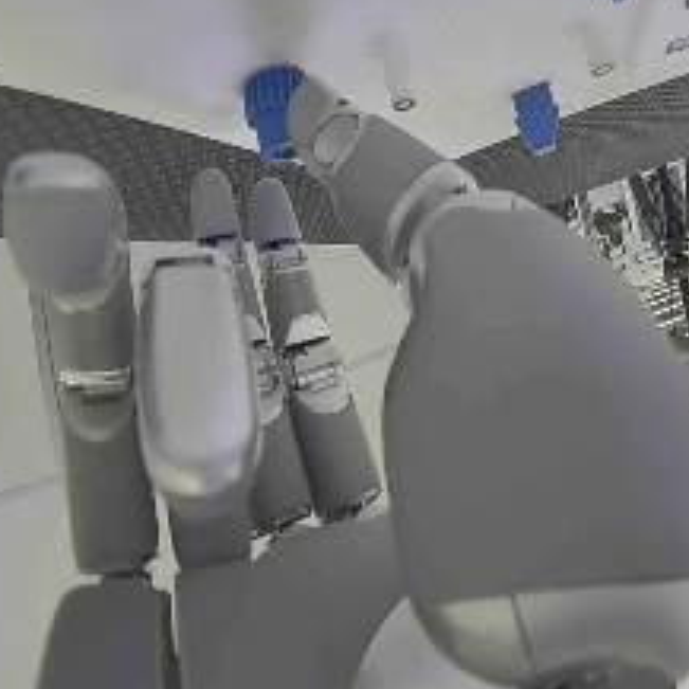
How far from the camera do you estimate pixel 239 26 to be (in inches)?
3.92

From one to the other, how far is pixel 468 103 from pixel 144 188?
6.43 inches

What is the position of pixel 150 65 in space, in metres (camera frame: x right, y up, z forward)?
(-0.057, 0.061, 0.105)

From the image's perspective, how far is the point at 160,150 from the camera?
166 millimetres

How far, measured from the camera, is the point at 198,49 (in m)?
0.104

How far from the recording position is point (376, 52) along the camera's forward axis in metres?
0.126

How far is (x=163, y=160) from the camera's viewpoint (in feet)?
0.572

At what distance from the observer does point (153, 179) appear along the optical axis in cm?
19.3

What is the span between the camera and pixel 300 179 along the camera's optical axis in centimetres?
23.8

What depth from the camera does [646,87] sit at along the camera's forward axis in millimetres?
195

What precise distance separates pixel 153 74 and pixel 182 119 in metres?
0.029

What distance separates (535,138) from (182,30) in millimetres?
153

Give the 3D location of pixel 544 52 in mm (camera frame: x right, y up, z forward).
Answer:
(79, 92, 141)

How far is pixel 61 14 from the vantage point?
76mm

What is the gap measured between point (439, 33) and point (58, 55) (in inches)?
4.49

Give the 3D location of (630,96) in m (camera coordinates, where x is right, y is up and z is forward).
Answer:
(0.177, 0.119, 0.208)

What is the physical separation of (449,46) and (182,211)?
0.181 meters
